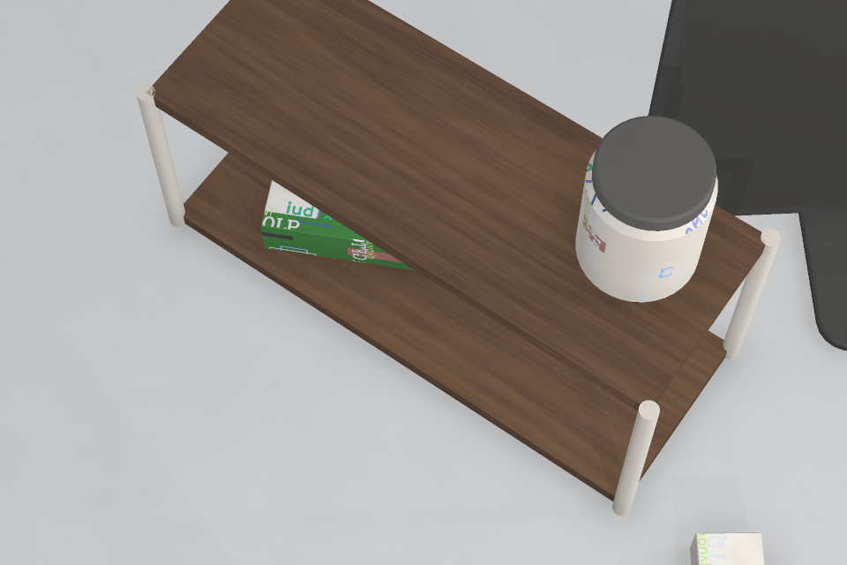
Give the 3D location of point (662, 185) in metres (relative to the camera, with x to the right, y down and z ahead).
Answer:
(0.149, -0.060, 1.135)

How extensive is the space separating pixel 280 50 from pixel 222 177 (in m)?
0.187

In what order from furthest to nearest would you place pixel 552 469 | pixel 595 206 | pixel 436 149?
1. pixel 552 469
2. pixel 436 149
3. pixel 595 206

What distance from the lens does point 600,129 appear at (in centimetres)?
150.7

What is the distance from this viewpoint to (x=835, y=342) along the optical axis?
4.631 feet

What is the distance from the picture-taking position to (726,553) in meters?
1.308

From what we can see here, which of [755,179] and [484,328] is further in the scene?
[484,328]

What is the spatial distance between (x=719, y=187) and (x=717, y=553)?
265 millimetres

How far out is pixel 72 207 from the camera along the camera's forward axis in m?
1.476

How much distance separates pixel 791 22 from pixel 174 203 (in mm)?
525

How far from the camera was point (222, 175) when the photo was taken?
147.4cm

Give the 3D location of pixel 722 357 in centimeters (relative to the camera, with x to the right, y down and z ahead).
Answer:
(23.0, 5.7, 140.2)

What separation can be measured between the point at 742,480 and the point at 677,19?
39.8cm

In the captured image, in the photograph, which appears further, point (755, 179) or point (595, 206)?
point (755, 179)

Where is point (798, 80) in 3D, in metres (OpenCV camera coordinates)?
(0.250, -0.134, 1.210)

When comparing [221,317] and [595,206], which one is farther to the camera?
[221,317]

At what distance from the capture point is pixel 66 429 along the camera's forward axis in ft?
4.559

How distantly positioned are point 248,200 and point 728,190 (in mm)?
386

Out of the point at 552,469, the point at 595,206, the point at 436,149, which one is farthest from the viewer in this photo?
the point at 552,469

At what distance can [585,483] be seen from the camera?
1368 mm

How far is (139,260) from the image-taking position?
57.24 inches

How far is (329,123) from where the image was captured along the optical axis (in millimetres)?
1288

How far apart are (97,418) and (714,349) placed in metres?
0.477
